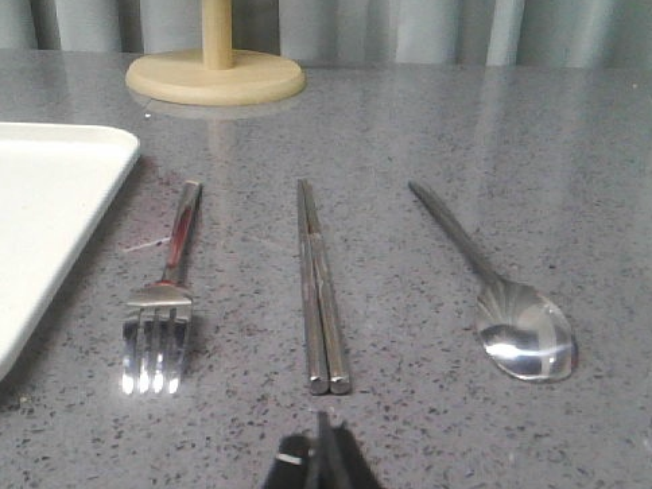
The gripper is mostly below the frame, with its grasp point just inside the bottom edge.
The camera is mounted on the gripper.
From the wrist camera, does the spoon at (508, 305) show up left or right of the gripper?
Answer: Right
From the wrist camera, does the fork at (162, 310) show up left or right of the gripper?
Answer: Left
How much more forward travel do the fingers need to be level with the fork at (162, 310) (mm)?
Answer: 129 mm
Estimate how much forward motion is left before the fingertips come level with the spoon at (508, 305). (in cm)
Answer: 16.1 cm
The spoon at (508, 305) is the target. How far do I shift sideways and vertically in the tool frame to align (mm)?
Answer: 79 mm right, 27 mm down
